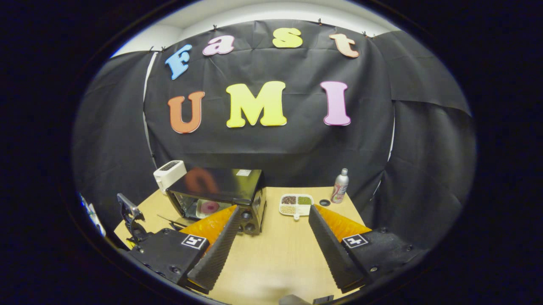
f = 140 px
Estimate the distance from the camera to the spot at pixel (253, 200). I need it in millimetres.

371

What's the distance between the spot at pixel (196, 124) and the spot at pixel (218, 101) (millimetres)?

219

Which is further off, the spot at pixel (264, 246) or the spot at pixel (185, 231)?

spot at pixel (264, 246)

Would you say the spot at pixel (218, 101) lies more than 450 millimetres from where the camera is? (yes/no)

yes

